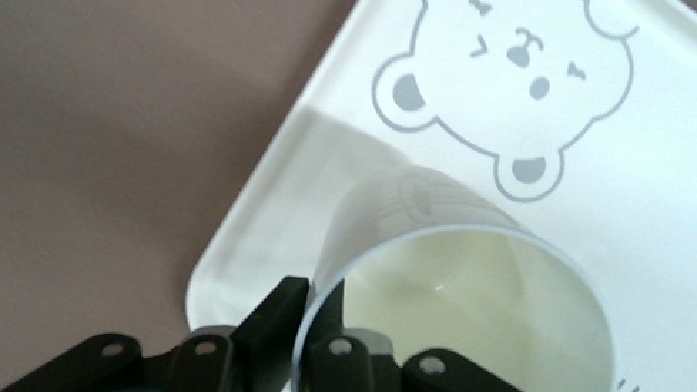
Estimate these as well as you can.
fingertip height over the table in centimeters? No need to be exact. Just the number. 6
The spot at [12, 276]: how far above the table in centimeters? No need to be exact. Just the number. 0
